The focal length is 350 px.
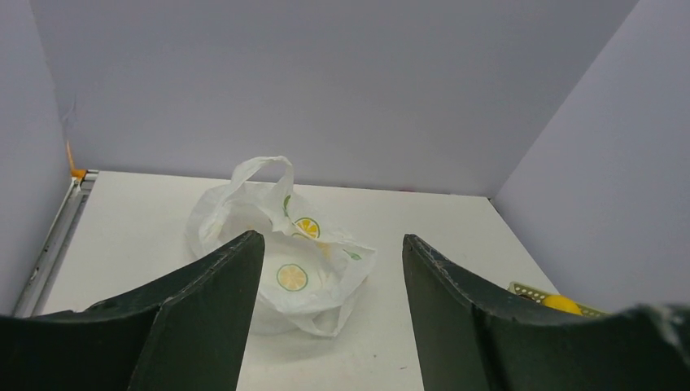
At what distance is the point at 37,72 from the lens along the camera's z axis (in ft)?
1.906

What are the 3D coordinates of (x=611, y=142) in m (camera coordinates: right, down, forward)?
(0.657, -0.141, 0.851)

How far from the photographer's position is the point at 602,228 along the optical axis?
2.829ft

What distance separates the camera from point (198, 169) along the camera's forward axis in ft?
2.744

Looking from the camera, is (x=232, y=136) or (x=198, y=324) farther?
(x=232, y=136)

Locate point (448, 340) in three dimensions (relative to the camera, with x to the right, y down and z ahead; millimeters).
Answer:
(25, 33, 84)

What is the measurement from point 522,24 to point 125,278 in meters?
0.958

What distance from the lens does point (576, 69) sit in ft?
2.964

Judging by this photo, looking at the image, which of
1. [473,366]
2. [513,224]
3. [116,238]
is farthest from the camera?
[513,224]

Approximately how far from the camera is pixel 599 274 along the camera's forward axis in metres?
0.862

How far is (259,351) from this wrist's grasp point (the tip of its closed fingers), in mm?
516

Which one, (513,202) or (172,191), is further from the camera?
(513,202)

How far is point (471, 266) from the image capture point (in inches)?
35.03

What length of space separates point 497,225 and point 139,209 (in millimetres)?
952

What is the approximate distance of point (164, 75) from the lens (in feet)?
2.194

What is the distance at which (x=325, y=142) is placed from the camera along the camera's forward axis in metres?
0.869

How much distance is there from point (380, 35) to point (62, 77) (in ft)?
1.973

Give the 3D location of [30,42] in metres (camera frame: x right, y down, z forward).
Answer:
(-0.500, -0.251, 0.557)

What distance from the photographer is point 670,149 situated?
0.742 m

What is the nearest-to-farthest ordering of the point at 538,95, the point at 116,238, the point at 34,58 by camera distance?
the point at 34,58 < the point at 116,238 < the point at 538,95

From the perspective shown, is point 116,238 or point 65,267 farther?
point 116,238

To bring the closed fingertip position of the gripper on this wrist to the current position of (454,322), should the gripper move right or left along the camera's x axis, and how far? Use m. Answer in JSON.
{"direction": "right", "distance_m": 0.030}

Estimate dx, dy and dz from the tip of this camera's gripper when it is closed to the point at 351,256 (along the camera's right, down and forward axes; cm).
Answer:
(2.2, 8.8, 50.9)

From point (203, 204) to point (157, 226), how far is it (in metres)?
0.127

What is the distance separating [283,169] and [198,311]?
2.691 ft

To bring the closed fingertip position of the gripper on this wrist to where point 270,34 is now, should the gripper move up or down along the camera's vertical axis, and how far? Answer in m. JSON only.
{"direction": "up", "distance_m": 0.330}

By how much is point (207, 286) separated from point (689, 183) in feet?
3.177
